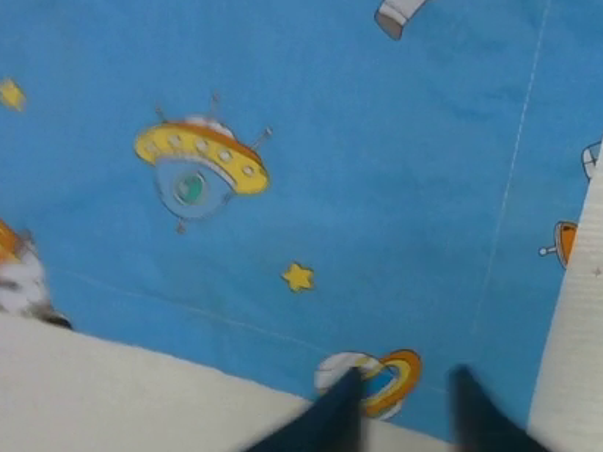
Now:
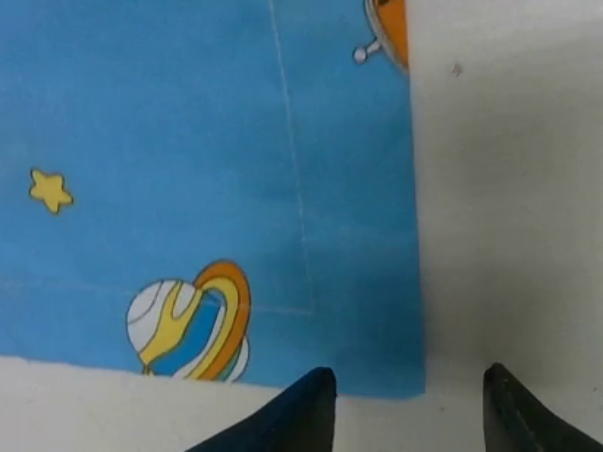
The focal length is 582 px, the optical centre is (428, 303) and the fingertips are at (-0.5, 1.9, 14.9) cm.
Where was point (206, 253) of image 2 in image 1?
[397, 342]
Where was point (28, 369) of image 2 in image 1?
[222, 378]
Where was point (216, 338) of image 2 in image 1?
[381, 394]
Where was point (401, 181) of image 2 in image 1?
[543, 324]
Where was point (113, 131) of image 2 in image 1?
[364, 255]
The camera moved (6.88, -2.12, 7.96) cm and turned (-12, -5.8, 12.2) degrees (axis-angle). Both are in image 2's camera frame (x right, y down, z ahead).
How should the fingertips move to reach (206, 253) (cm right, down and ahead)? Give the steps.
Same point in image 1: (397, 342)
Lens distortion: small
With the camera's turn undone = (397, 342) rotated by (12, 5.8, -12.2) degrees = (452, 220)
Parallax in x = 452 - 206 = 246 px
Pixels from centre = 452 - 428 = 24 px
Depth = (focal length * move right - pixels from centre * move ahead) / parallax = (582 * 6.88 - 24 * 7.96) / 246 = (4004.16 - 191.04) / 246 = 3813.12 / 246 = 15.5 cm
Right of the camera = (x - centre x) * depth / focal length = (206 - 428) * 15.5 / 582 = -5.9 cm
Down from the camera = (y - centre y) * depth / focal length = (253 - 303) * 15.5 / 582 = -1.3 cm
From the fingertips = (right, down, depth) - fingertips = (-5.9, -1.3, 15.5) - (-0.5, 1.9, 14.9) = (-5.4, -3.2, 0.6) cm
Would the fingertips close on that exact spot? no
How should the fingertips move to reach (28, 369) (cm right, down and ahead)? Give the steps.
Same point in image 1: (222, 378)
Lens distortion: small
With the camera's turn undone = (222, 378) rotated by (12, 5.8, -12.2) degrees = (295, 290)
Parallax in x = 295 - 28 = 267 px
Pixels from centre = 295 - 428 = -133 px
Depth = (focal length * move right - pixels from centre * move ahead) / parallax = (582 * 6.88 - (-133) * 7.96) / 267 = (4004.16 - (-1058.68)) / 267 = 5062.84 / 267 = 19.0 cm
Right of the camera = (x - centre x) * depth / focal length = (28 - 428) * 19.0 / 582 = -13.1 cm
Down from the camera = (y - centre y) * depth / focal length = (369 - 303) * 19.0 / 582 = 2.2 cm
From the fingertips = (right, down, depth) - fingertips = (-13.1, 2.2, 19.0) - (-0.5, 1.9, 14.9) = (-12.6, 0.3, 4.1) cm
Would the fingertips close on that exact spot? no
